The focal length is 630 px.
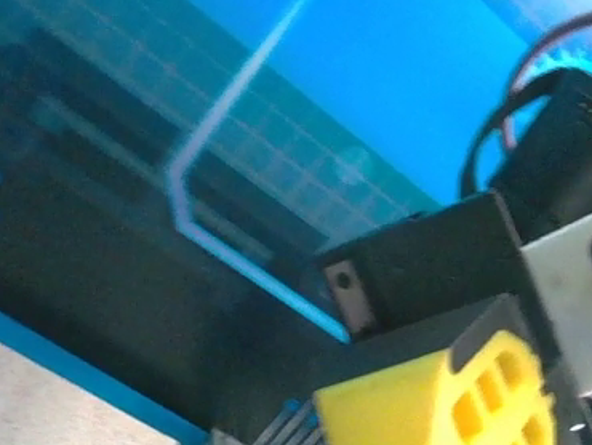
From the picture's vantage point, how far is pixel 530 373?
155mm

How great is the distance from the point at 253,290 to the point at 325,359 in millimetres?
577

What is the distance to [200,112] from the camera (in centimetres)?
67.8

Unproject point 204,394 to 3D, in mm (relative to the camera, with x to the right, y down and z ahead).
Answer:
(-117, 219, 781)

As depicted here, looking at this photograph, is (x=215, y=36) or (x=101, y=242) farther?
(x=101, y=242)

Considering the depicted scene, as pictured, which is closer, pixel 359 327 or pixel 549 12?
pixel 359 327

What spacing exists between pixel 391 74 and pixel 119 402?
48.8 centimetres

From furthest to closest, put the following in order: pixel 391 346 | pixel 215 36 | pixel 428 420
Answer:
pixel 215 36 → pixel 391 346 → pixel 428 420

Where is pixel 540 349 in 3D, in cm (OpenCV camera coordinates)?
(6.9, 3.6, 17.2)

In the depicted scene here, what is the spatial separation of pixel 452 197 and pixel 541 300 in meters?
0.565

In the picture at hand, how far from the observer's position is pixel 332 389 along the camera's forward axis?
0.144 meters

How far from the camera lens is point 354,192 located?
0.715 m

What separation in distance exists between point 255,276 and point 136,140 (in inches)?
7.97

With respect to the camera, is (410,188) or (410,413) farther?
(410,188)

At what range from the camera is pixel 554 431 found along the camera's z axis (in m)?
0.157

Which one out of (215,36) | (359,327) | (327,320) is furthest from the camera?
(327,320)

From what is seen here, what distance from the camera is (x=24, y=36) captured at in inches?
25.41

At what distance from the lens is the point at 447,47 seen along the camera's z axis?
0.672 metres

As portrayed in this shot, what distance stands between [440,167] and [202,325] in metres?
0.338

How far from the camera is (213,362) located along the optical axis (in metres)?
0.769

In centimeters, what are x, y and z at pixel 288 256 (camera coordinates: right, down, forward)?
(-0.8, 4.1, 73.4)

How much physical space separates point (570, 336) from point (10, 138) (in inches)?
25.02

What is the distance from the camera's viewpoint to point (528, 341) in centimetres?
16.2
